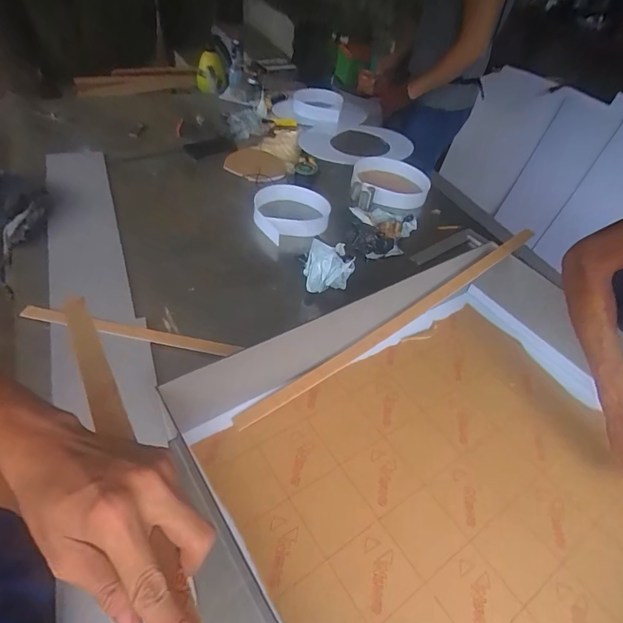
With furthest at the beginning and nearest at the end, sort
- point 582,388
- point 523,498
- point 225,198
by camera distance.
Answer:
point 225,198
point 582,388
point 523,498

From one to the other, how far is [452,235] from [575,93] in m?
0.807

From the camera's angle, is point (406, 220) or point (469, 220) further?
point (469, 220)

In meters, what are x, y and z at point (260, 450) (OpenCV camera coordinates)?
(-0.084, 0.227, 0.685)

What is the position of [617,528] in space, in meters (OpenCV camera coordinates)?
(0.477, 0.338, 0.652)

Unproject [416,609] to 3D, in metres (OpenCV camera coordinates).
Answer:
(0.141, 0.399, 0.560)

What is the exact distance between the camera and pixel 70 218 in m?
1.302

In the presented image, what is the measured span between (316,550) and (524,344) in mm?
600

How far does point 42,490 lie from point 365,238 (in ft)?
2.908

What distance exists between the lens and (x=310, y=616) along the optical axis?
54.0cm

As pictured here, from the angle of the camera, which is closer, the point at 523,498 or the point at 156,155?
the point at 523,498

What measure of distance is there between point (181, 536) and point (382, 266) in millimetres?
885

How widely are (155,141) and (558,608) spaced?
4.560 feet

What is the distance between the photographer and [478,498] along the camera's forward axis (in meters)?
0.660

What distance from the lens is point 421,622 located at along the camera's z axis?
552 mm

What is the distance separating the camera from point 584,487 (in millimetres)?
687

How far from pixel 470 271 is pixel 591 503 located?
1.484 feet

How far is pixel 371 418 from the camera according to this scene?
0.739 m

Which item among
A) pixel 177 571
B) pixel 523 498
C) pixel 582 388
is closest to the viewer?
pixel 177 571

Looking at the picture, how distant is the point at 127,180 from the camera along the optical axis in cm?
113.7

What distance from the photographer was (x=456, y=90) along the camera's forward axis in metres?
1.324

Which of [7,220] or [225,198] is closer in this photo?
[7,220]

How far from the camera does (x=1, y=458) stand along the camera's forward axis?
26.5 cm
